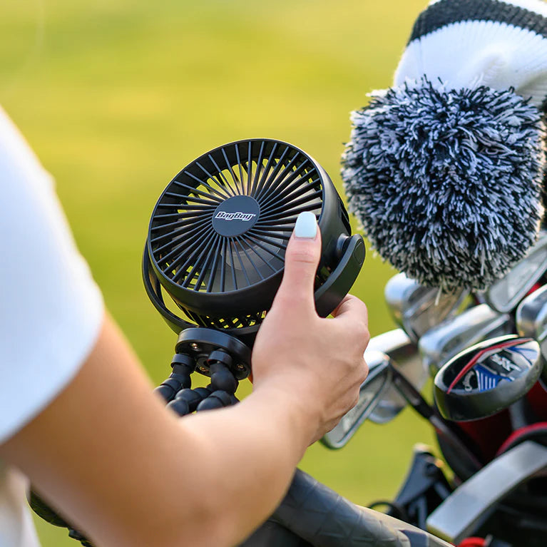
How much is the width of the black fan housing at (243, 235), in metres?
0.119 metres.

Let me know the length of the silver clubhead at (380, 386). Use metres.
0.102 metres.

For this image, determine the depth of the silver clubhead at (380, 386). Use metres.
0.780 metres.

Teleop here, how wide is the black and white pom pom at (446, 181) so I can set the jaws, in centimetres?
13.9 centimetres.

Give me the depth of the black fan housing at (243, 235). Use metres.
0.559 metres.

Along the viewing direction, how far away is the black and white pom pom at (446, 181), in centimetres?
65.5 centimetres.

